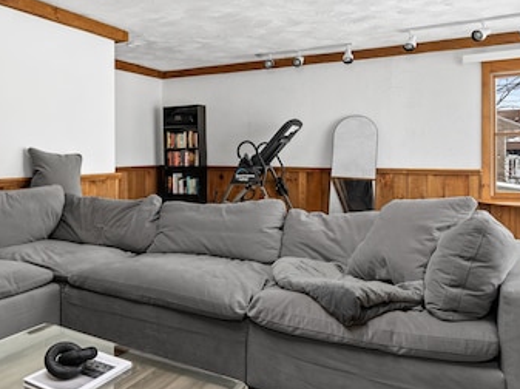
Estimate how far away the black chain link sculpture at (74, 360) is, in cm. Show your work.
Edge pixels: (44, 355), (98, 355)
True size ≈ 18.0 cm
Size in the image = 98 − 44 = 54 px
Focal length ≈ 480 px
Distance = focal length × true size ÷ size in the image = 480 × 18.0 ÷ 54 = 160.0 cm
